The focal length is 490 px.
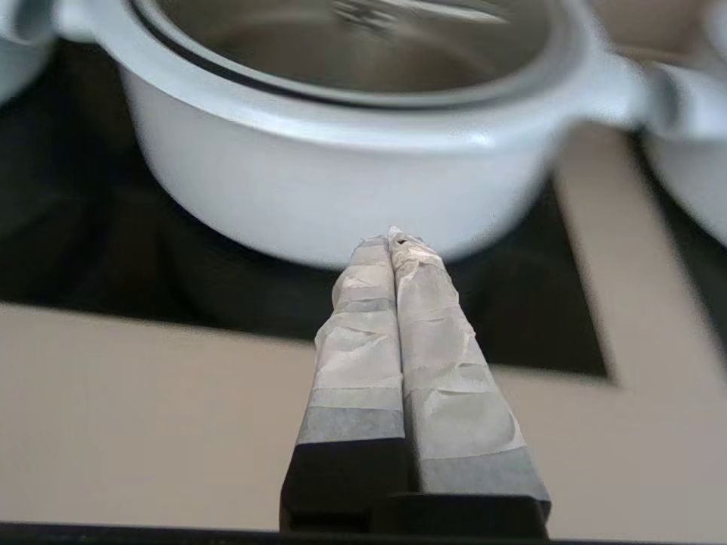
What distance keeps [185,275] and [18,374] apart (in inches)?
4.11

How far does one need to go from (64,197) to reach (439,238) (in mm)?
263

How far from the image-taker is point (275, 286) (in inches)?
12.23

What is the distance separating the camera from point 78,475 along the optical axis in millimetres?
231

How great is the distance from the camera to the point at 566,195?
399 millimetres

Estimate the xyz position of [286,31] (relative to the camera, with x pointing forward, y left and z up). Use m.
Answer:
(0.396, 0.063, 0.197)

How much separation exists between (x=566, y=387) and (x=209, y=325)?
21.6 cm

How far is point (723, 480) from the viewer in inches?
10.48

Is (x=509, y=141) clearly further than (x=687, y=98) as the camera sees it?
No

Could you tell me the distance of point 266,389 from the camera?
0.27 meters

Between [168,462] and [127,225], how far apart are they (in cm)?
16.8

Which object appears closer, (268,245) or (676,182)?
(268,245)

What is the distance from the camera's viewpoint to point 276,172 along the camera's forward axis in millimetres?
264

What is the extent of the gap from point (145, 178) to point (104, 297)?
4.23 inches

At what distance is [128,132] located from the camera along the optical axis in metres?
0.39

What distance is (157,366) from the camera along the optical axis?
0.27 m

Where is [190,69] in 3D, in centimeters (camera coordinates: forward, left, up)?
(24.8, 8.9, 10.5)

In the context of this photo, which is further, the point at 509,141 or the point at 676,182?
the point at 676,182

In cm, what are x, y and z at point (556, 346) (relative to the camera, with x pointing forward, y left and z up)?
(30.8, -12.1, -4.6)

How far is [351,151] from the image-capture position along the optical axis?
0.25 m

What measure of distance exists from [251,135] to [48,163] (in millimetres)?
208
